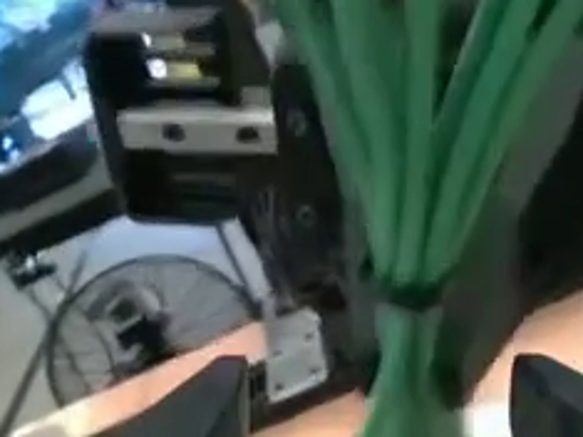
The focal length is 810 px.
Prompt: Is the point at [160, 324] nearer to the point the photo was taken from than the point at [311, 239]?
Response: No.

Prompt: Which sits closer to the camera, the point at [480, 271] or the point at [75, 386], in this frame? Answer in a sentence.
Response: Of the two, the point at [480, 271] and the point at [75, 386], the one nearest the camera is the point at [480, 271].

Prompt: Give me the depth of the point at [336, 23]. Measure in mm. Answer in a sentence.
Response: In this image, the depth of the point at [336, 23] is roughly 103 millimetres.

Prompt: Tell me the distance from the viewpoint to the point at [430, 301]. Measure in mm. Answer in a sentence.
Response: The distance from the camera to the point at [430, 301] comes out to 114 millimetres.

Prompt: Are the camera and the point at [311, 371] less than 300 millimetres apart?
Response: No.

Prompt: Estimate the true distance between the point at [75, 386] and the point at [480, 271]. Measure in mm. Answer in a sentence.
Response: A string stretched from the point at [75, 386] to the point at [480, 271] would measure 1966 millimetres.

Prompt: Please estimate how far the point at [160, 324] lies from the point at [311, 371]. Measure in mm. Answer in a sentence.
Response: The point at [160, 324] and the point at [311, 371] sit about 1412 millimetres from each other.

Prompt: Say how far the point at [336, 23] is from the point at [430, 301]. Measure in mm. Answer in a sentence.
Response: Taking depth into account, the point at [336, 23] and the point at [430, 301] are 41 millimetres apart.

